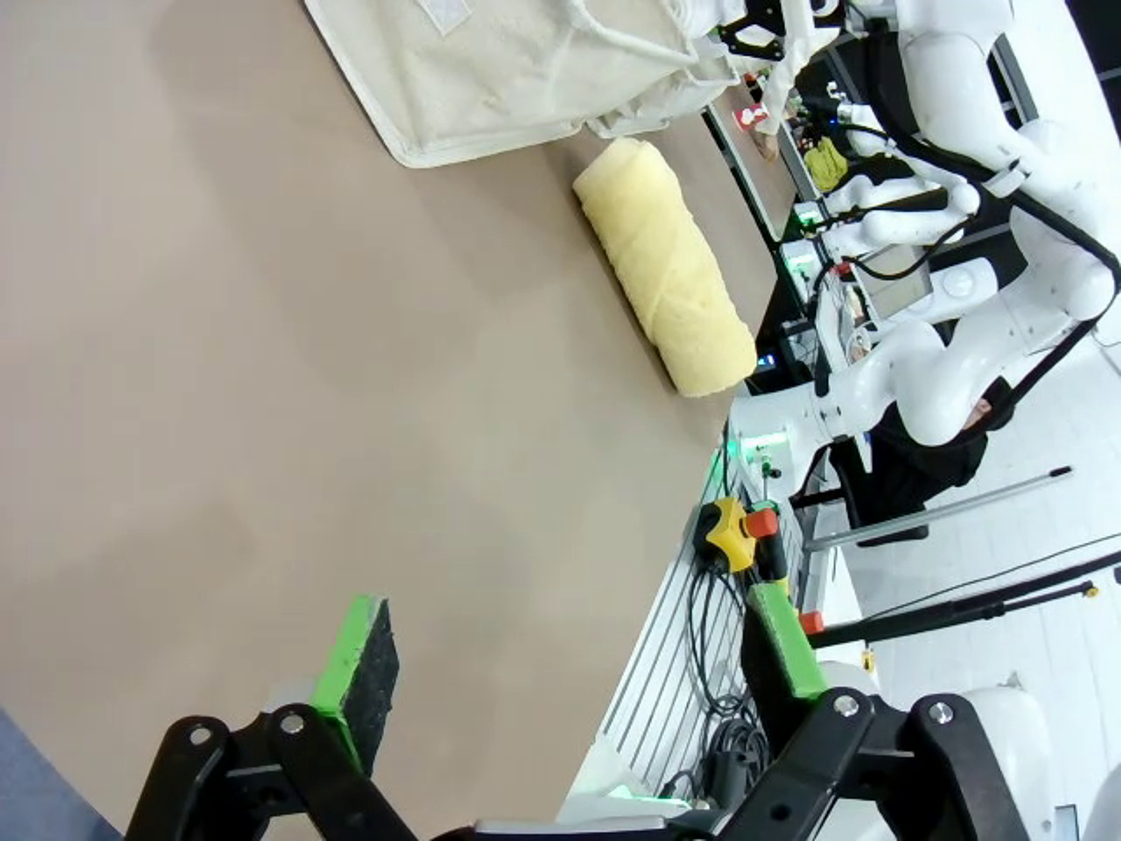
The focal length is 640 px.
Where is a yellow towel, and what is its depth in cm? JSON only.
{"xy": [627, 191], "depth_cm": 47.0}
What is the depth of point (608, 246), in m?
0.51
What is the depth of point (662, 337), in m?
0.52
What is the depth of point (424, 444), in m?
0.30
